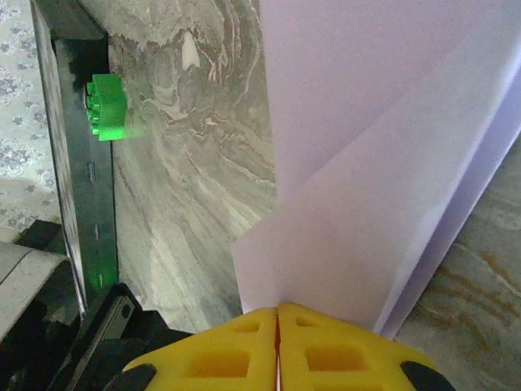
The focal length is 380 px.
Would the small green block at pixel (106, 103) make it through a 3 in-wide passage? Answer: yes
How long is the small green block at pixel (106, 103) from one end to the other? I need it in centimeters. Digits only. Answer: 6
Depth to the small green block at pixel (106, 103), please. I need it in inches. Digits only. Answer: 12
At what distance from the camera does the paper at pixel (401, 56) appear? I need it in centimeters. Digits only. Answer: 8
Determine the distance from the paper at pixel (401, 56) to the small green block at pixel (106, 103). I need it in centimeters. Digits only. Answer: 27
